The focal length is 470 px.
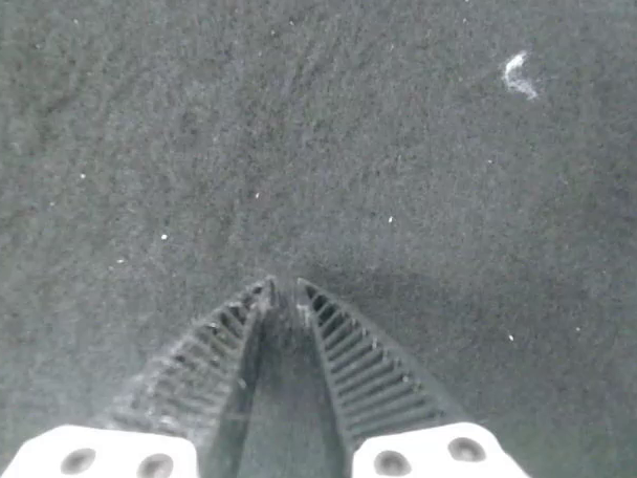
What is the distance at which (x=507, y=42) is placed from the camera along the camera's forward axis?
0.141m

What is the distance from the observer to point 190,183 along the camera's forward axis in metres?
0.138

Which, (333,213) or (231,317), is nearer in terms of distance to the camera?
(231,317)

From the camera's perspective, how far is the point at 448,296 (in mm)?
139

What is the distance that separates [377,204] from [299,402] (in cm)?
6.0

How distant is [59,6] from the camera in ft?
0.456

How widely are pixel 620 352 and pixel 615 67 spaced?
0.276ft

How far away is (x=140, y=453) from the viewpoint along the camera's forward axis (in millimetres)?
74

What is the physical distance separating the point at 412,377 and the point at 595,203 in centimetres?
8.6

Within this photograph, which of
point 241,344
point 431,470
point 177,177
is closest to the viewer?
point 431,470

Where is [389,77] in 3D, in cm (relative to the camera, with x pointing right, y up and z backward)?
(2.1, 4.8, -14.0)

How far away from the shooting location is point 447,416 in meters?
0.086

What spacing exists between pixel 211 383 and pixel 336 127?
0.081 m

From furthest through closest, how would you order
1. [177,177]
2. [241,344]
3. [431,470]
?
[177,177], [241,344], [431,470]

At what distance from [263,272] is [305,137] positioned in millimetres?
41

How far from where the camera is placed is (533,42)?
142 mm

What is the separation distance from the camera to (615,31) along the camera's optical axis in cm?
14.2

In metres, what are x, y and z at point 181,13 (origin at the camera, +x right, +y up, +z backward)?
(-0.040, 0.067, -0.140)

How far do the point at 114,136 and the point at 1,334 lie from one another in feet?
0.212

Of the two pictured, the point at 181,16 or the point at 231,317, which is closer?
the point at 231,317

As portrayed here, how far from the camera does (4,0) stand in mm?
139

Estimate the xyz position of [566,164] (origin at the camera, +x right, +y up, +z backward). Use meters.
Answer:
(0.073, 0.022, -0.141)

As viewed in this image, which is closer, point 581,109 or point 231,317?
point 231,317
